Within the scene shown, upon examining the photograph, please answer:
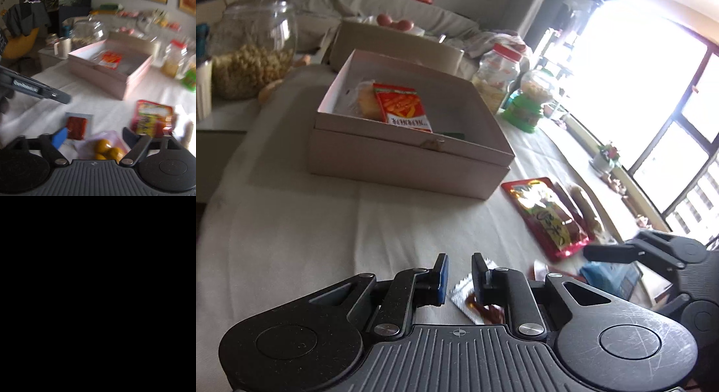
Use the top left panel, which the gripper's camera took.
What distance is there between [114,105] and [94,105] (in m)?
0.05

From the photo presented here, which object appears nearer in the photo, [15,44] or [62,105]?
[62,105]

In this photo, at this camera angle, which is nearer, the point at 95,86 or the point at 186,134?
the point at 186,134

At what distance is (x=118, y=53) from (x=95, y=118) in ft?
0.95

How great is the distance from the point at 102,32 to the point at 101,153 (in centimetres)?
81.1

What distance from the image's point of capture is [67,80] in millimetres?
325

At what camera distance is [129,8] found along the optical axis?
1702 mm

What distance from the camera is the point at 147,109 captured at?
24.9cm

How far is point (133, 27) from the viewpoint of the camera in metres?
1.74

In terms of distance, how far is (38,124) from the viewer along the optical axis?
20.7 cm

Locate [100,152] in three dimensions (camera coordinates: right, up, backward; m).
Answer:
(0.004, -0.088, -0.166)

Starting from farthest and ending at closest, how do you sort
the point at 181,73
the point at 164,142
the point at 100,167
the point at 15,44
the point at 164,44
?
1. the point at 164,44
2. the point at 15,44
3. the point at 181,73
4. the point at 164,142
5. the point at 100,167

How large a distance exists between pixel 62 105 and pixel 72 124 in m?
0.07

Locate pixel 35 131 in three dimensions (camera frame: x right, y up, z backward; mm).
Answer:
(-126, -66, -195)

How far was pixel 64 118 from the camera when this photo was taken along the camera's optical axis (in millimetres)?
224

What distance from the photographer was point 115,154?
155 mm

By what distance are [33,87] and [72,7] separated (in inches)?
94.68

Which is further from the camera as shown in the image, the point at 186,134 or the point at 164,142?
the point at 186,134

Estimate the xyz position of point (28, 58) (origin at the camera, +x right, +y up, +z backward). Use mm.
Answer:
(-1098, 645, -1473)

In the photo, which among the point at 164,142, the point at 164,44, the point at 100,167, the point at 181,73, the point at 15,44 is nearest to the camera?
the point at 100,167

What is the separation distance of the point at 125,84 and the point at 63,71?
8.63 inches

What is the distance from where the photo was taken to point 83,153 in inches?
6.82

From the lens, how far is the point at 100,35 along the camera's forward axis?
0.74 metres
